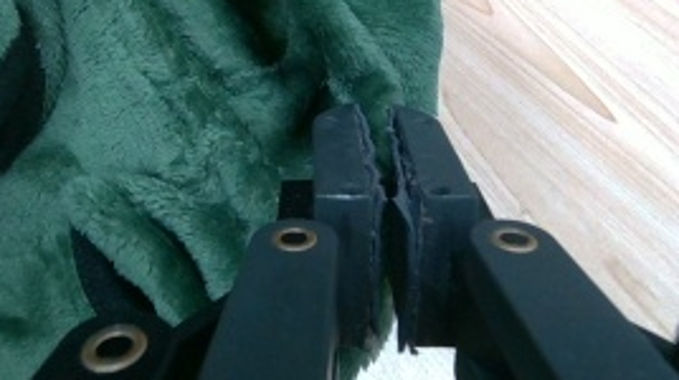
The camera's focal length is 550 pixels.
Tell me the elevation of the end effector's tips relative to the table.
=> The drop is 0.097 meters.
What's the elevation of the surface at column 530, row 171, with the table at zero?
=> It's 0.000 meters up.
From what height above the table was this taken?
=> It's 0.199 meters up.
